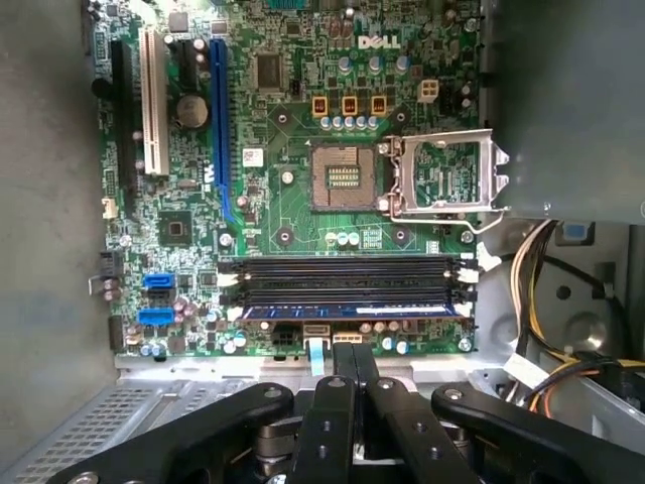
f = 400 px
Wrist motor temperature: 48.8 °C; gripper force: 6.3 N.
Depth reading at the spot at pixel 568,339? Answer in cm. 27.5 centimetres
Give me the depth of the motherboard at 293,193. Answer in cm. 25.8 centimetres
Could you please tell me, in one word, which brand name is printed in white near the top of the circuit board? Dell
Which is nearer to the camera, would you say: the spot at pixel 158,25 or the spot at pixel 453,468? the spot at pixel 453,468
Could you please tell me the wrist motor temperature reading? The wrist motor temperature is 48.8 °C.
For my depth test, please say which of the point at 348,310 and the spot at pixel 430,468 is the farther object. the point at 348,310
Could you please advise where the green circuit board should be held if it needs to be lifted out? Gently by its edges
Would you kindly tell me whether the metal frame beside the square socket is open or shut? Swung open
